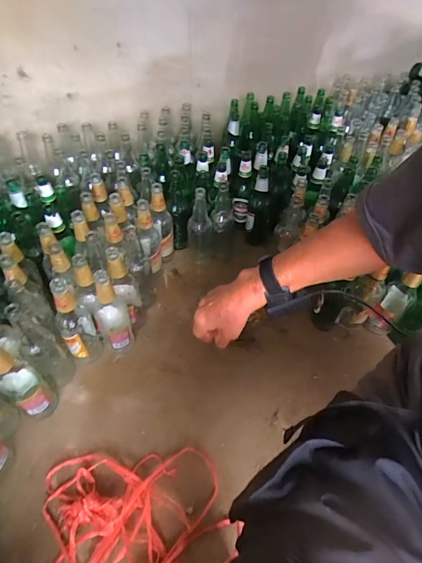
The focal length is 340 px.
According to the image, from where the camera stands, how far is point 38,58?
0.92 metres

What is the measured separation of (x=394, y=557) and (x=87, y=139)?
1.13 meters

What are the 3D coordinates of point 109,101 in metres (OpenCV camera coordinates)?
(-0.321, -0.567, 1.081)

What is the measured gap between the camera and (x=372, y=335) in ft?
2.96

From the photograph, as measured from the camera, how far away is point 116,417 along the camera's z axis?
75.8 cm

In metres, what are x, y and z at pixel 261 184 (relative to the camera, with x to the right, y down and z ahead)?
(0.140, -0.270, 0.960)

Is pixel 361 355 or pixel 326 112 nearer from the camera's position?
pixel 361 355

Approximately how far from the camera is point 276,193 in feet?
3.46

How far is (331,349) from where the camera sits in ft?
2.92

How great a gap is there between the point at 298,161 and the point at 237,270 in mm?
365

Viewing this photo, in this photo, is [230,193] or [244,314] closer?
[244,314]

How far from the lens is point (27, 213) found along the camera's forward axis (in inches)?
35.20

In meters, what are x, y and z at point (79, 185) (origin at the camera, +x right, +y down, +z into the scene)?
(-0.387, -0.282, 1.012)

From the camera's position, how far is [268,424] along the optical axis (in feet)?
2.51

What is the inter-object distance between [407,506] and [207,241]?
0.86 meters

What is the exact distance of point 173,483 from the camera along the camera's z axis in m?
0.67

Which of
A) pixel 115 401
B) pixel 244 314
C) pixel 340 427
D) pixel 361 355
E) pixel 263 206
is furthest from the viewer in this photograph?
pixel 263 206

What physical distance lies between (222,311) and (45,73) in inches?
35.04

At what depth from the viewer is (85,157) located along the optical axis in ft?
3.11

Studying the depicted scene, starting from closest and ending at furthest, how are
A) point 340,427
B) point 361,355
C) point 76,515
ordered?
point 340,427
point 76,515
point 361,355

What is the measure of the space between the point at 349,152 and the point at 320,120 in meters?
0.18

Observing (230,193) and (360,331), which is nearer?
(360,331)

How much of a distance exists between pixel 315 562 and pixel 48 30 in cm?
116.2
